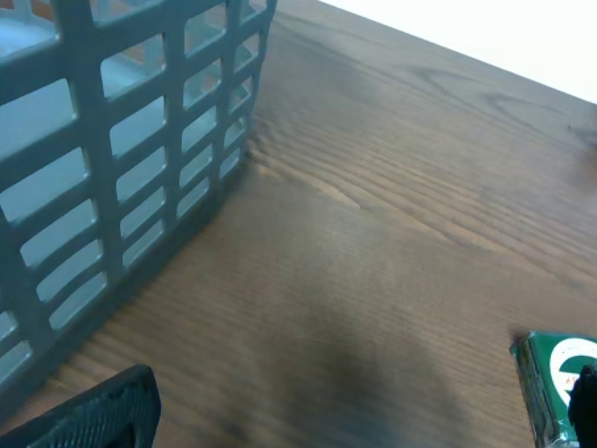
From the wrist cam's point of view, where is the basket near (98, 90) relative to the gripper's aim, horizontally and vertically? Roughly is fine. left 3 inches, then up 2 inches
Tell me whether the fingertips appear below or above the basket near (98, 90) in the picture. below
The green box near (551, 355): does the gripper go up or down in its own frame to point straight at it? down
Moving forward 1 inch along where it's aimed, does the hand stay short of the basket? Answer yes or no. yes
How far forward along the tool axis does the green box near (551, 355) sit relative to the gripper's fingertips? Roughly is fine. 5 inches
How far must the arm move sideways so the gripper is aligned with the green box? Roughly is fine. right 4 inches
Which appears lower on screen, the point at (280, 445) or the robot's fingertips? the point at (280, 445)
